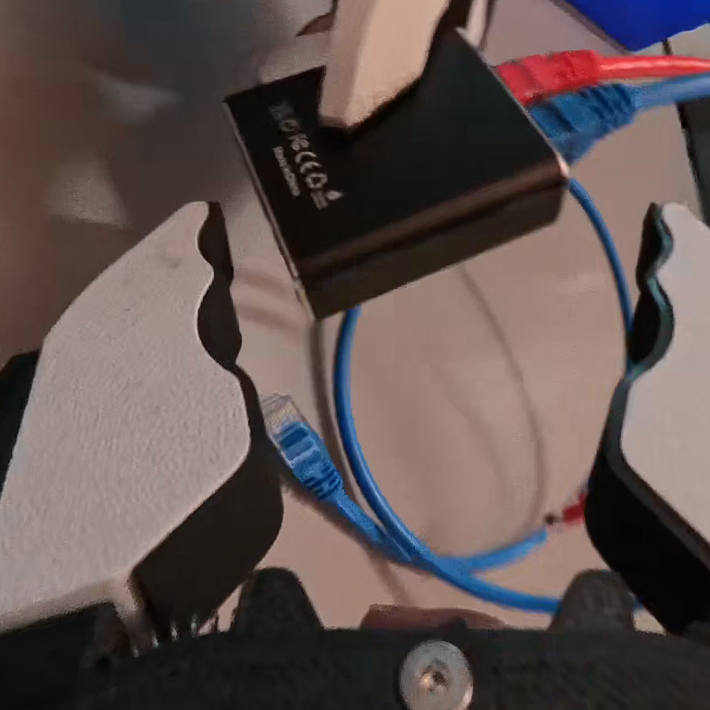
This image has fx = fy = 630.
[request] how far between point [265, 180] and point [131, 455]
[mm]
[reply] 62 millimeters
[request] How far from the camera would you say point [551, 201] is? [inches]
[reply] 4.6 inches
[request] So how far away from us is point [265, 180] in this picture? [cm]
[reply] 12.2 centimeters
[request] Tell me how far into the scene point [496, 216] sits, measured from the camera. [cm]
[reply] 11.4 centimeters
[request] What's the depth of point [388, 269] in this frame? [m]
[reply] 0.118 meters
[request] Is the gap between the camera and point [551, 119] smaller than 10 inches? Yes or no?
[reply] Yes
